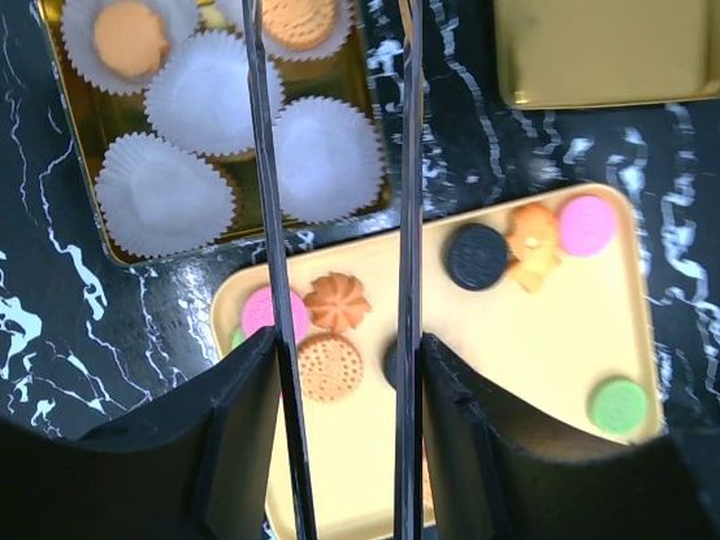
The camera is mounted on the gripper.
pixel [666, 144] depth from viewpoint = 37 cm
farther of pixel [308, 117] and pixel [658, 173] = pixel [658, 173]
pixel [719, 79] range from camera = 36 cm
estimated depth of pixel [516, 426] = 8 cm
